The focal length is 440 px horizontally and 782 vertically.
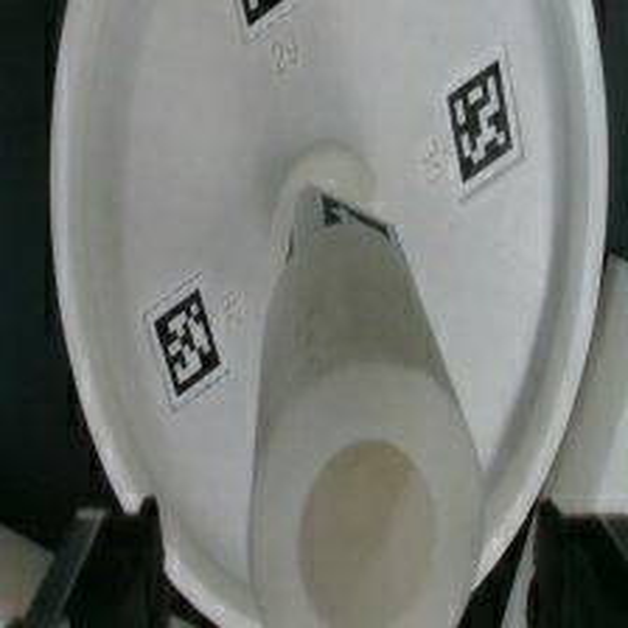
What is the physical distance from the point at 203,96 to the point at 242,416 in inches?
2.72

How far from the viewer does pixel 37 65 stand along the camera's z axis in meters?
0.16

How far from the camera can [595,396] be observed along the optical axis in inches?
6.51

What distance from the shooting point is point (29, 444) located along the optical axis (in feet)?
0.59

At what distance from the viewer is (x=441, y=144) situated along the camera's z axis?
0.556 ft

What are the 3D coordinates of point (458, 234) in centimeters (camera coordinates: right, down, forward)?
(5.5, -1.7, 17.4)

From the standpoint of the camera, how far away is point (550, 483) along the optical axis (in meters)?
0.17

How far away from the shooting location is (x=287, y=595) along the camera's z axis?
75 millimetres

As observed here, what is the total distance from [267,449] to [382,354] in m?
0.02

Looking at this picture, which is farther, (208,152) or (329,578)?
(208,152)

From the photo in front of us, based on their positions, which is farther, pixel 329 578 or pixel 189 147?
pixel 189 147

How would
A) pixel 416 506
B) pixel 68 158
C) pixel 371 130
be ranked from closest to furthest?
pixel 416 506, pixel 68 158, pixel 371 130

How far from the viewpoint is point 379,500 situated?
7.9cm

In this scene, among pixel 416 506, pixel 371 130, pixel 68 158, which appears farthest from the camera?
pixel 371 130

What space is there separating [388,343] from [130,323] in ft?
0.41

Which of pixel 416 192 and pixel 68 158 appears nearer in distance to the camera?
pixel 68 158

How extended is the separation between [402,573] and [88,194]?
129 mm

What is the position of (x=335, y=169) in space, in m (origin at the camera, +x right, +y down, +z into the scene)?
(0.006, -0.030, 0.170)

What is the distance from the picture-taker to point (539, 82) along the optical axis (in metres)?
0.16

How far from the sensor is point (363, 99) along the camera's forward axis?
0.546ft

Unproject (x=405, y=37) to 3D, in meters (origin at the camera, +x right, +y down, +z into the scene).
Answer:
(0.032, -0.056, 0.164)

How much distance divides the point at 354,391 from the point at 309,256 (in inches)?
1.28

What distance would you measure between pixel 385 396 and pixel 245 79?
0.12m
